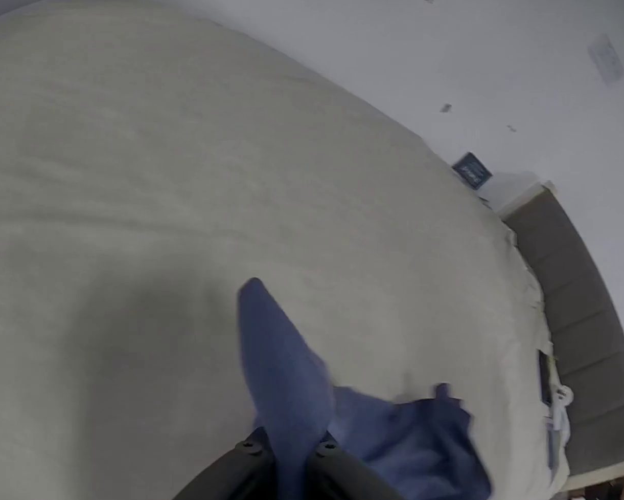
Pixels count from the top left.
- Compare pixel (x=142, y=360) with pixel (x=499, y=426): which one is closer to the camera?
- It looks like pixel (x=142, y=360) is nearer.
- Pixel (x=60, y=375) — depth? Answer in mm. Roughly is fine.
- It's roughly 142 mm from the lens.
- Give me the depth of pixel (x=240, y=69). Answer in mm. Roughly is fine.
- 569 mm or so.
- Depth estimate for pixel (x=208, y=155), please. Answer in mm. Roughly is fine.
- Close to 349 mm.
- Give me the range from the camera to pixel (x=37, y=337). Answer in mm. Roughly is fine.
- Pixel (x=37, y=337) sits about 146 mm away.
